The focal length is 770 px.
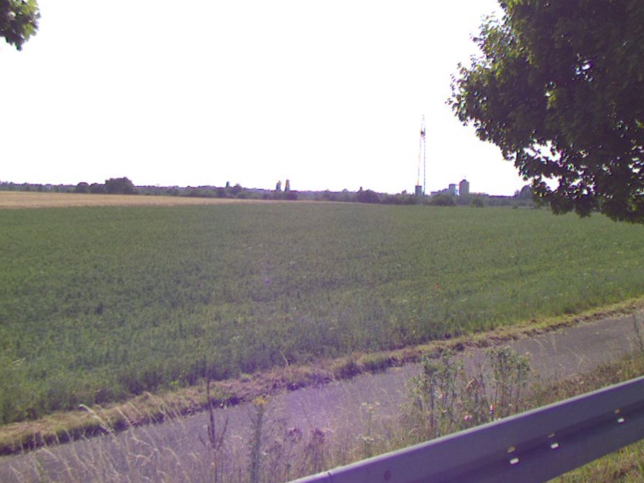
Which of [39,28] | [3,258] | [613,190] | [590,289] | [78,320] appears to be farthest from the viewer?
[3,258]

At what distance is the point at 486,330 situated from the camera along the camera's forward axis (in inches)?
747

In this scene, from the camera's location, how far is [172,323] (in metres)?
17.6

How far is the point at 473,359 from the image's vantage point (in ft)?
51.5

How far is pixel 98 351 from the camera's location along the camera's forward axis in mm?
13181

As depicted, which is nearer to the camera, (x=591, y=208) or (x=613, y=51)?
(x=613, y=51)

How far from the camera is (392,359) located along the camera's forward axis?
1509cm

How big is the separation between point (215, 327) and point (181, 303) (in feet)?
10.2

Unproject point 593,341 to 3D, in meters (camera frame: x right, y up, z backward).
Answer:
(6.12, -2.17, -17.95)

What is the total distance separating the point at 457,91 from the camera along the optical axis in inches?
613

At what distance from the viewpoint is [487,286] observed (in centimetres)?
2675

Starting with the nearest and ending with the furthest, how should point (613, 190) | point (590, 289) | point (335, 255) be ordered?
point (613, 190), point (590, 289), point (335, 255)

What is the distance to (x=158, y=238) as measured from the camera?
44733mm

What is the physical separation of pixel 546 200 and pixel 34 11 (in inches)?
468

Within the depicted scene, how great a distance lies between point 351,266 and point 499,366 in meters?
15.4

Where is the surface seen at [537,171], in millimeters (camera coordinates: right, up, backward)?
(3878, 1222, -14159)

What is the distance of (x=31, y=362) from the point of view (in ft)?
42.3

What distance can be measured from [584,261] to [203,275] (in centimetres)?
1880

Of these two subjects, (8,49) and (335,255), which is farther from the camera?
(335,255)

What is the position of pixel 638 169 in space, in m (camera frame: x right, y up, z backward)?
(5.99, 1.33, -15.05)

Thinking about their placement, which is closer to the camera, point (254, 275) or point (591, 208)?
point (591, 208)

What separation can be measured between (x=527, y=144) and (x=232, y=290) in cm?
1013

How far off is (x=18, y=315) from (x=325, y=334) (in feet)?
23.3
